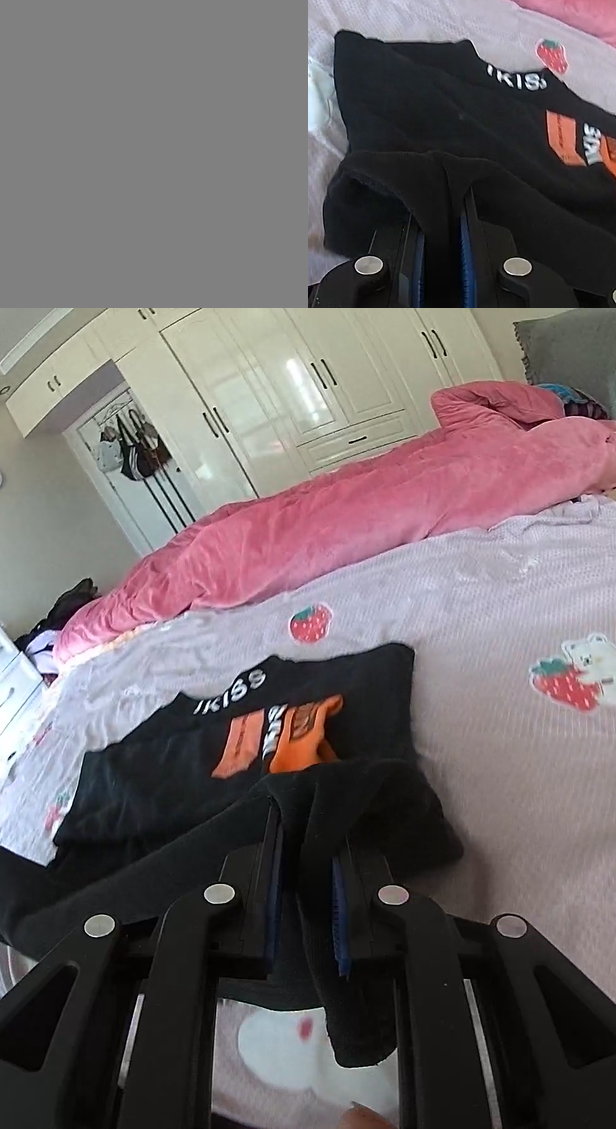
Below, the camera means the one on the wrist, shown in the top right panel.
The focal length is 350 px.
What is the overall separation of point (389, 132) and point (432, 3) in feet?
0.914

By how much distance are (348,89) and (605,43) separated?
1.861 ft

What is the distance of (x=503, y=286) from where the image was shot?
0.257 ft

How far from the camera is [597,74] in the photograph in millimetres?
557

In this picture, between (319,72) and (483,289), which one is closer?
(483,289)

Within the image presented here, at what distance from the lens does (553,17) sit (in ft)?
1.976

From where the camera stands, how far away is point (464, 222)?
101mm

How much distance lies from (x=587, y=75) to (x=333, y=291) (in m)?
0.548

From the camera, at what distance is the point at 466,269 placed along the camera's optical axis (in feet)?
0.277

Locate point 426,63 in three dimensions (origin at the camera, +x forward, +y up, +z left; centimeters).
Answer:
(35.1, 9.2, 3.6)

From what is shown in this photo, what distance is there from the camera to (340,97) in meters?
0.270

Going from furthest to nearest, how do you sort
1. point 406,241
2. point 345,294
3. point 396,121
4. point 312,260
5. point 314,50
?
point 314,50 > point 396,121 > point 312,260 > point 406,241 > point 345,294

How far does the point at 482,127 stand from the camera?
308mm

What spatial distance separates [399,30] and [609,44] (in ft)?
1.546

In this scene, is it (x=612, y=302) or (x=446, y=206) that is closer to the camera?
(x=612, y=302)

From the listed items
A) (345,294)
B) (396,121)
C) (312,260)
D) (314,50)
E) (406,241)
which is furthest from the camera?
(314,50)

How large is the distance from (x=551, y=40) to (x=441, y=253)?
1.686 feet

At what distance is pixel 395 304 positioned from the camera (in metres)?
0.072

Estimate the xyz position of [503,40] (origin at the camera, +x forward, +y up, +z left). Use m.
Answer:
(0.485, 0.161, -0.061)

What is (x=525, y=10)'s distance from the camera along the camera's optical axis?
57.3 centimetres

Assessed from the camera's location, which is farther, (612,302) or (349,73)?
(349,73)

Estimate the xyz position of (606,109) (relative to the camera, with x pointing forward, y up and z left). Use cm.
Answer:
(50.8, 6.3, -22.2)

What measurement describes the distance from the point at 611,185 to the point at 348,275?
0.329 metres
